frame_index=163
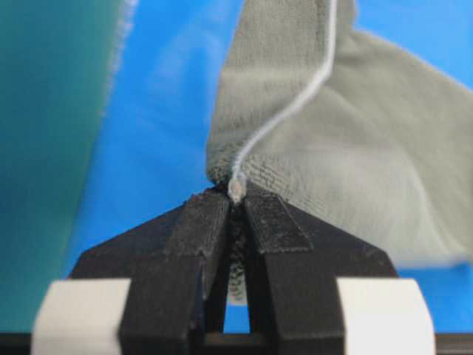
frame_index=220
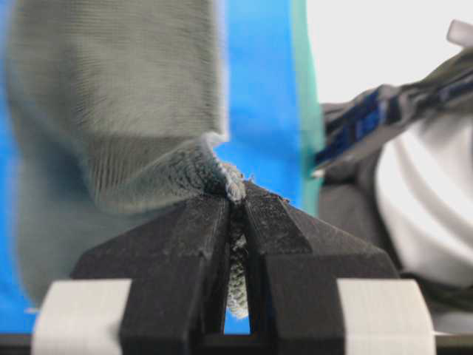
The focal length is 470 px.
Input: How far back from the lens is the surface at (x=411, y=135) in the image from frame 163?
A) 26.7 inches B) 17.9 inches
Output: B
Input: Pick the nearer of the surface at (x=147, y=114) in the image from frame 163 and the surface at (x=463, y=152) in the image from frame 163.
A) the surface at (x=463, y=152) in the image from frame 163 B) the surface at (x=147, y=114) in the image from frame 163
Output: A
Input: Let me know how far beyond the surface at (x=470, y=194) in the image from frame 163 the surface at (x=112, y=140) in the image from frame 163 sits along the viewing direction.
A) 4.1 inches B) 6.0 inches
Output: A
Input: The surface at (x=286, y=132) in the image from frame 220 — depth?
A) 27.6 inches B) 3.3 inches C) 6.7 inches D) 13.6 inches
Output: A
